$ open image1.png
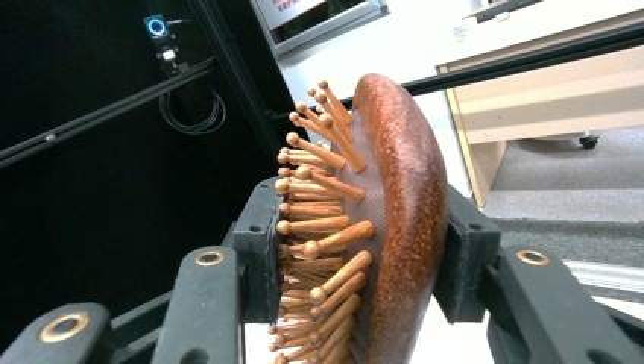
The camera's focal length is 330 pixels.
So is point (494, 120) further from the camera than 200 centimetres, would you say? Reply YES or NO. NO.
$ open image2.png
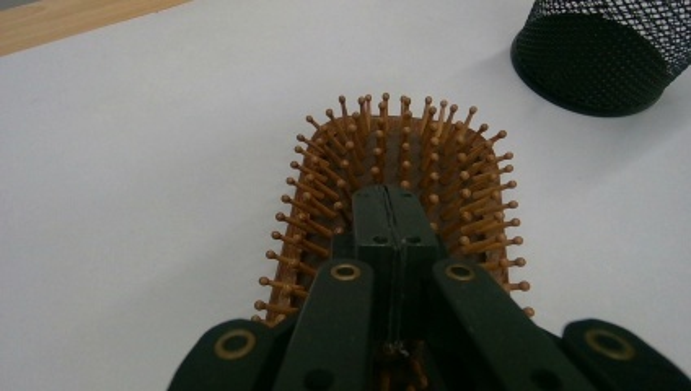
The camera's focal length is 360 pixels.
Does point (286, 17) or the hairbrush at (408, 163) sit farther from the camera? Point (286, 17).
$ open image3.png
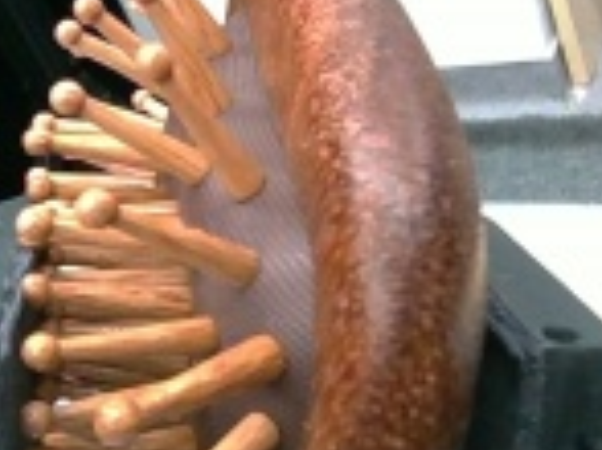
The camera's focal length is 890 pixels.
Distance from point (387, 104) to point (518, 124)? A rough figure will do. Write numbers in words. One hundred forty-five centimetres.
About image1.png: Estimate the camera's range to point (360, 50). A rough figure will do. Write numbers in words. One hundred thirty-two centimetres.
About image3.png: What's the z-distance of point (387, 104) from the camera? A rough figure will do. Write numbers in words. Seven centimetres.
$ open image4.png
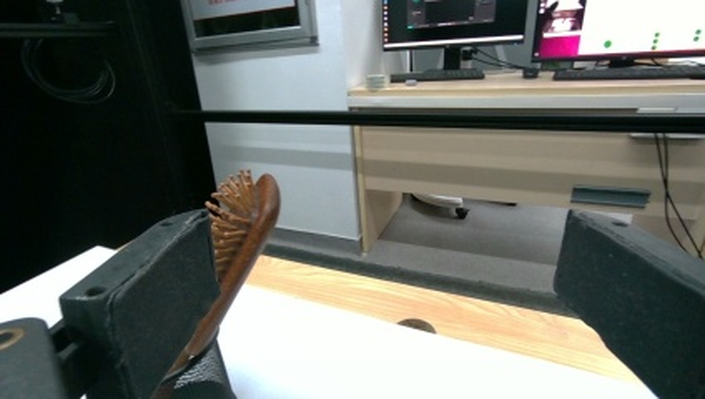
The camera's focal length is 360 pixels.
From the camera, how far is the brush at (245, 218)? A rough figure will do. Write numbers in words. Twenty-two centimetres.
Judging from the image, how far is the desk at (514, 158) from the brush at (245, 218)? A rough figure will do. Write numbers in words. One hundred twenty-two centimetres.
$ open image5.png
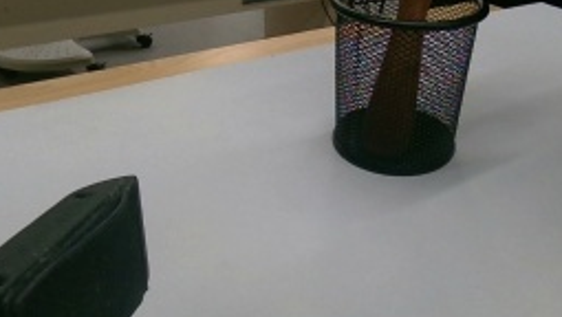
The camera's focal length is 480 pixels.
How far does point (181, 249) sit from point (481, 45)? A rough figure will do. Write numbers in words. Thirty-nine centimetres.
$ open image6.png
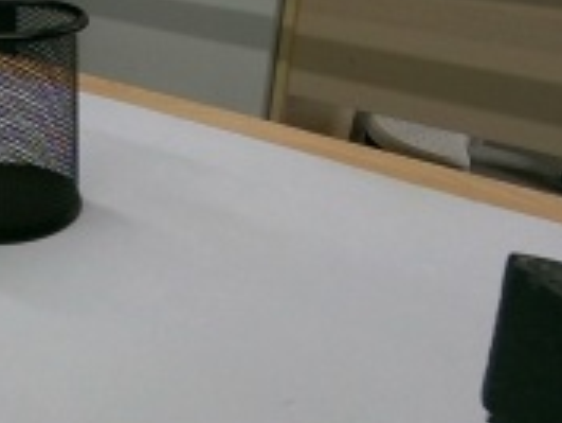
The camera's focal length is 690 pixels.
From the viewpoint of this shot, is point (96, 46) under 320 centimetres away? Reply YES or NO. YES.
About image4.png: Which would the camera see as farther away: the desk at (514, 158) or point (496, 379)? The desk at (514, 158).
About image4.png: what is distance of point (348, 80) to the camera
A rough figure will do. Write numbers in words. One hundred thirty-seven centimetres.
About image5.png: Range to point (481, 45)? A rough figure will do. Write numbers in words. Forty-eight centimetres.
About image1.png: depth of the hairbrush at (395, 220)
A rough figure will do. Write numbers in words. Seven centimetres.
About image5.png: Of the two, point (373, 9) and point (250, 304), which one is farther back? Point (373, 9).
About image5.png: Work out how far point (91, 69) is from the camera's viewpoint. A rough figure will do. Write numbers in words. One hundred eighty-five centimetres.
